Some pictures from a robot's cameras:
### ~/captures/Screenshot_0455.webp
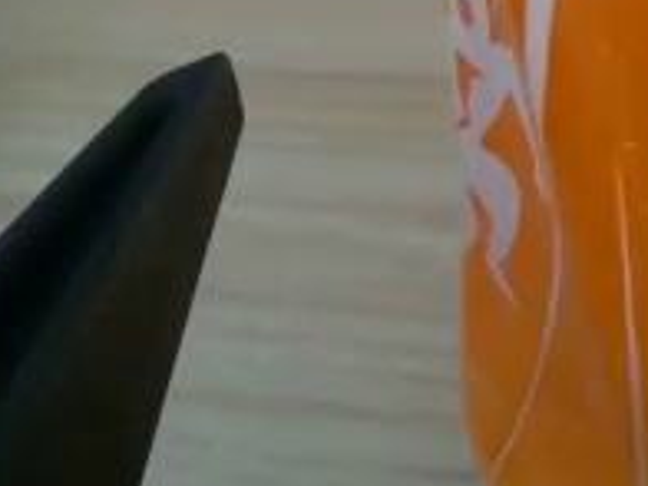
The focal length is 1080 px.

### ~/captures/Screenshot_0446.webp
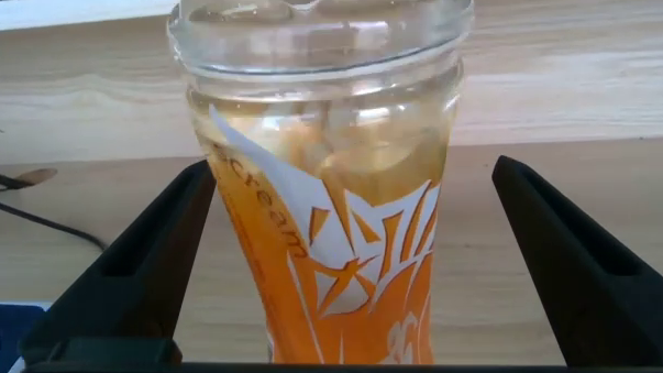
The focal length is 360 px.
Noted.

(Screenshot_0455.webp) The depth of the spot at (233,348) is 18.1 centimetres.
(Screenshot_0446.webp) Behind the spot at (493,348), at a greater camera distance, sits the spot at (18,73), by 22.1 centimetres.
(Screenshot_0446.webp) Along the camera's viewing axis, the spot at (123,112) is 43.3 centimetres out.
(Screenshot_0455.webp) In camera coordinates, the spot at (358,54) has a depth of 23.9 centimetres.
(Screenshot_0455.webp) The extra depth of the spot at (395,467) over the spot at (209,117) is 4.0 centimetres.
